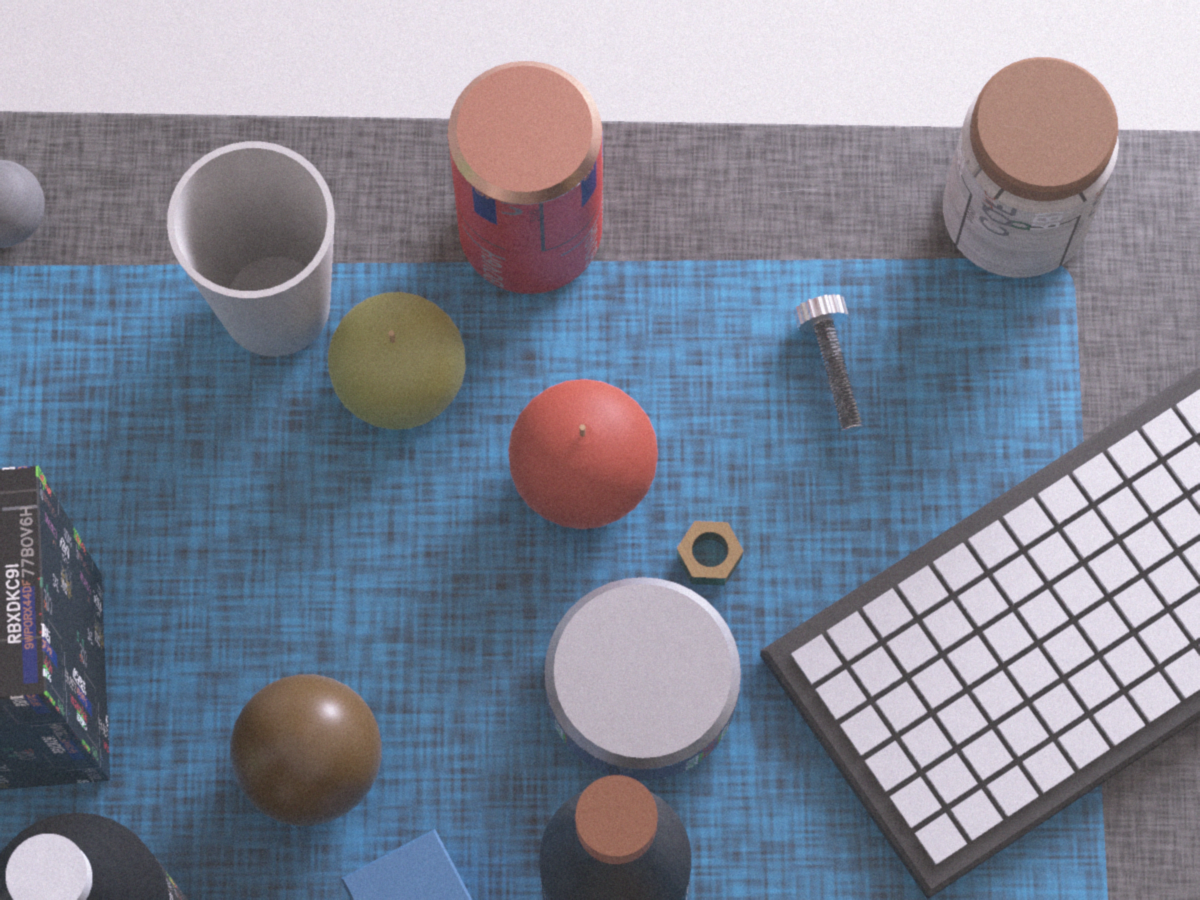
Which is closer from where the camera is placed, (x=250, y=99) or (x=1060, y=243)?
(x=1060, y=243)

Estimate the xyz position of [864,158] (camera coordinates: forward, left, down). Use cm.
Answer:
(151.5, -12.3, -13.6)

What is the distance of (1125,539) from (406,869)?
350 millimetres

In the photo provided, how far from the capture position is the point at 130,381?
148.2 cm

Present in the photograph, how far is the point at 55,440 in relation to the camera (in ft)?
4.83

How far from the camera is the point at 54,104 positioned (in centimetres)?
251.8

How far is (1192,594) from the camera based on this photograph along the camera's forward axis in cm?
143.8

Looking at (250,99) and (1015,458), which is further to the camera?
(250,99)

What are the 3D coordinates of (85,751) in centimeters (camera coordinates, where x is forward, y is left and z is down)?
(136.6, 21.6, 12.7)

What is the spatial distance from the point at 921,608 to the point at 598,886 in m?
0.26

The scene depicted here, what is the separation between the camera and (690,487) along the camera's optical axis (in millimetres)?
1467

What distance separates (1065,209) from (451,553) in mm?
311

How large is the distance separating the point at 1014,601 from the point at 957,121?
3.707 ft

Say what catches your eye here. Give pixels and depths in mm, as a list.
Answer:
- can [527, 176]: 1380 mm
- nut [715, 534]: 1450 mm

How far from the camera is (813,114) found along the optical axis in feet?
8.25

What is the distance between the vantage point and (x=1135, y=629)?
1.43 metres

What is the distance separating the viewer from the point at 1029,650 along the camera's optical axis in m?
1.43
